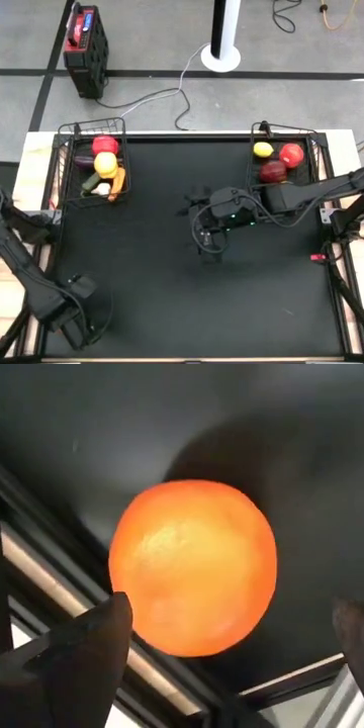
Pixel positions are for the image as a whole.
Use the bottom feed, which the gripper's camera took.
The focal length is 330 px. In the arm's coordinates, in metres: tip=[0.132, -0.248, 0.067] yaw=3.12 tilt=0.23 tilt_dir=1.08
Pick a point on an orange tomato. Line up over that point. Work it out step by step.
Orange tomato: at (194, 567)
Going straight down, the gripper lands at: (236, 585)
Offset right in the picture ≈ -0.015 m
Offset up in the picture ≈ 0.007 m
Picture right, in the arm's axes = (cos(yaw), sin(yaw)) = (cos(3.12), sin(3.12)) = (-1.000, 0.022)
Picture up, in the arm's axes = (-sin(yaw), cos(yaw)) = (-0.022, -1.000)
Move = offset right * picture right + offset up * picture up = -0.015 * (-1.000, 0.022) + 0.007 * (-0.022, -1.000) = (0.015, -0.007) m
Goal = tip + move = (0.132, -0.248) + (0.015, -0.007) = (0.147, -0.255) m
Distance to move = sqrt(0.015^2 + (-0.007)^2) = 0.017 m
Lined up before the move (within 0.02 m)? 0.017 < 0.02, so yes
